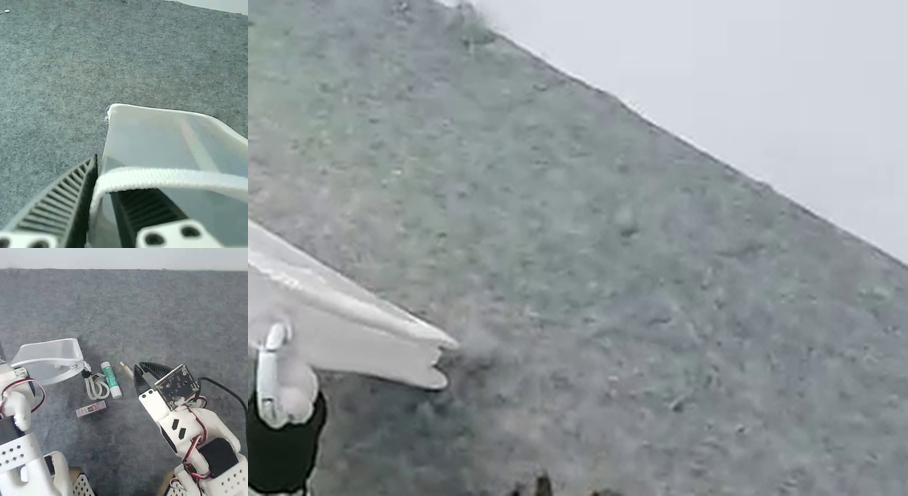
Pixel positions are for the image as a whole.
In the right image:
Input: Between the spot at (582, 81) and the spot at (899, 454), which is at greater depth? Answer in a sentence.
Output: It would be the spot at (582, 81).
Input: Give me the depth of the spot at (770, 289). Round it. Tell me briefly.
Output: 49 cm from the camera.
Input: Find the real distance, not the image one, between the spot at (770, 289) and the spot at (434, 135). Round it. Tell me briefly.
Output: Looks like 20 cm.
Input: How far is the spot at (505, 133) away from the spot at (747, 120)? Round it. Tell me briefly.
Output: 14 cm or so.
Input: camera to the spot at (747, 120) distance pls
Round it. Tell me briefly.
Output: Close to 56 cm.
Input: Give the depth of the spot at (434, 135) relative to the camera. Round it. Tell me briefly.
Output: Depth: 54 cm.
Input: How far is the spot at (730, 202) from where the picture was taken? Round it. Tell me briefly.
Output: 54 cm or so.
